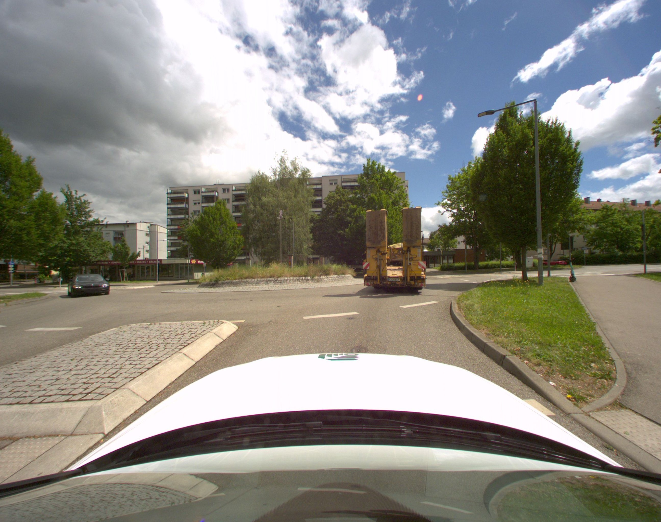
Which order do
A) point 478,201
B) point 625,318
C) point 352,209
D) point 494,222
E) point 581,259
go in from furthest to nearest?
1. point 581,259
2. point 352,209
3. point 478,201
4. point 494,222
5. point 625,318

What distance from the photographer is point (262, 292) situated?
11191mm

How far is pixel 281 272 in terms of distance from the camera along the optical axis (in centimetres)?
1478

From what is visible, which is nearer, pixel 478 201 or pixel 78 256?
pixel 478 201

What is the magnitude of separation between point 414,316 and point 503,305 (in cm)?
242

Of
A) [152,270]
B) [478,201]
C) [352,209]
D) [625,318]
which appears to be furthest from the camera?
[152,270]

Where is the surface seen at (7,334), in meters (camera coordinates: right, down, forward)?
(-7.73, 1.75, 5.83)

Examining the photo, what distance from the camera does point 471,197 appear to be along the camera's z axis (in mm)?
15146

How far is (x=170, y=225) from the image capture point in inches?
2593

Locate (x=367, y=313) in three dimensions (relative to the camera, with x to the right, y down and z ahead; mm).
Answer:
(854, 1414, 6513)

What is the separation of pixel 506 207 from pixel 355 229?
65.2 ft

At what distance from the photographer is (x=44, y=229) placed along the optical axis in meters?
14.0

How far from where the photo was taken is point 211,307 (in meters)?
8.22

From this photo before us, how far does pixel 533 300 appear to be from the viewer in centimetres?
699

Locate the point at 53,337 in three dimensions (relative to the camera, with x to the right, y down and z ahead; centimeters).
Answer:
(-599, 165, 526)

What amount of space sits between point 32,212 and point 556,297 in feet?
79.1

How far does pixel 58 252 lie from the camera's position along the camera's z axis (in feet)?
115

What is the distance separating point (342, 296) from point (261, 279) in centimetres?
663

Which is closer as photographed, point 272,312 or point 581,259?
point 272,312

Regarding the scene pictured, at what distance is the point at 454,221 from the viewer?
35.4 m

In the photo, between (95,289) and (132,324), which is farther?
(95,289)

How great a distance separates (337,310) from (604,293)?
362 inches

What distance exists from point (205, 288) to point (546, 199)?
63.0 ft
